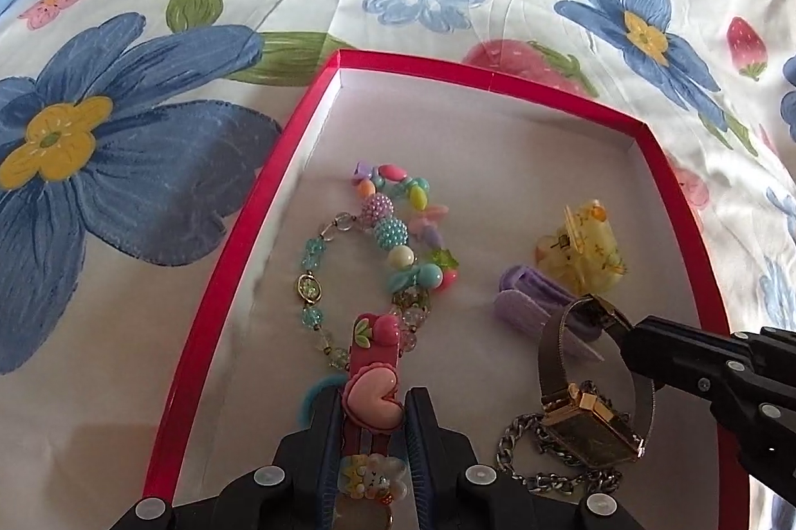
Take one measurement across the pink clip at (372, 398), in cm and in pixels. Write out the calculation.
Actual size ~ 4.4 cm
Opposite edges: (372, 452), (373, 315)
Size in pixels = sqrt((373 - 372)**2 + (452 - 315)**2) = 137 px
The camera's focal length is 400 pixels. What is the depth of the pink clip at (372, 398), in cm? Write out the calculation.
Depth = focal length * actual size / size in pixels = 400 * 4.4 / 137 = 12.8 cm
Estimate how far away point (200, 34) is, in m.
0.21
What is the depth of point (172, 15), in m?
0.22
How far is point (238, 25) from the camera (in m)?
0.22
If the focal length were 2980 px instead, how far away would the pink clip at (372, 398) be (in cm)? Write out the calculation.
Depth = focal length * actual size / size in pixels = 2980 * 4.4 / 137 = 95.7 cm
